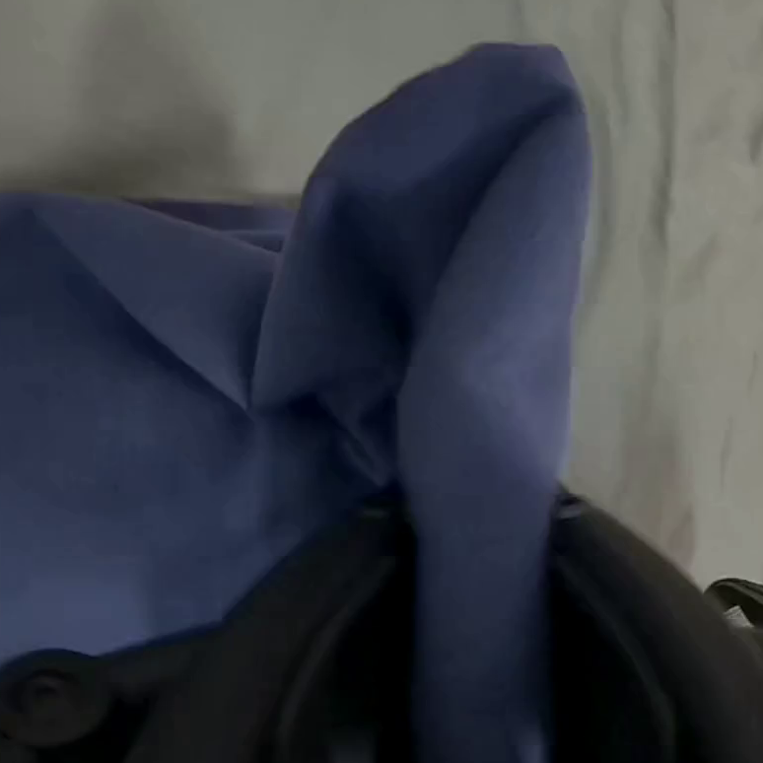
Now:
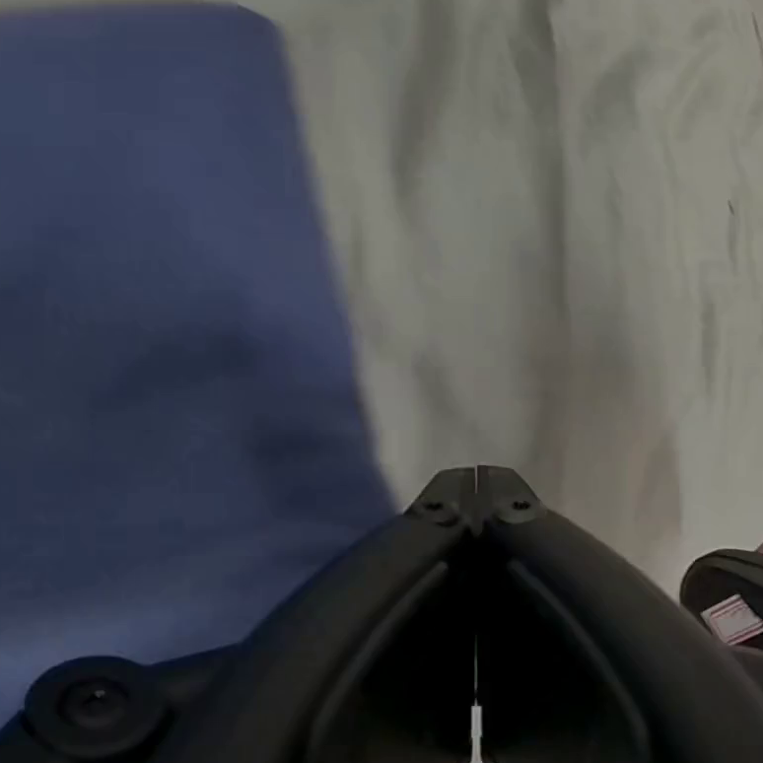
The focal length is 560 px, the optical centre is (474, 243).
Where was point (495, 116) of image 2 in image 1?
[628, 296]
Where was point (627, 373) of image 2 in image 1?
[674, 463]
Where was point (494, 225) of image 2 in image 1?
[619, 365]
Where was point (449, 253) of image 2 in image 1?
[595, 381]
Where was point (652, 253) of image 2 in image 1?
[700, 387]
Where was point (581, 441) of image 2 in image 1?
[643, 502]
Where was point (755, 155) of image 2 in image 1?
out of view
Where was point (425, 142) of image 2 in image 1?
[592, 312]
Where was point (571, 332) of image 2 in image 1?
[648, 434]
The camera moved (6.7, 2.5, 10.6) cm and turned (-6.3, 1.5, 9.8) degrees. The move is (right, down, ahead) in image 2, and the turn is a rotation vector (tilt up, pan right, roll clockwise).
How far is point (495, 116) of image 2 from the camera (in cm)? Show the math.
Same point in image 1: (628, 296)
Lens distortion: small
Corrected for the turn = (628, 296) rotated by (6.3, -1.5, -9.8) degrees = (614, 209)
Parallax in x = 614 - 495 = 119 px
Pixels from centre = 614 - 474 = 140 px
Depth = (focal length * move right - pixels from centre * move ahead) / parallax = (560 * 6.7 - 140 * 10.6) / 119 = (3752 - 1484) / 119 = 2268 / 119 = 19.1 cm
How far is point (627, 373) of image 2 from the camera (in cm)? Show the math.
Same point in image 1: (674, 463)
Lens distortion: too large to triangulate
Estimated depth ≈ 20.3 cm
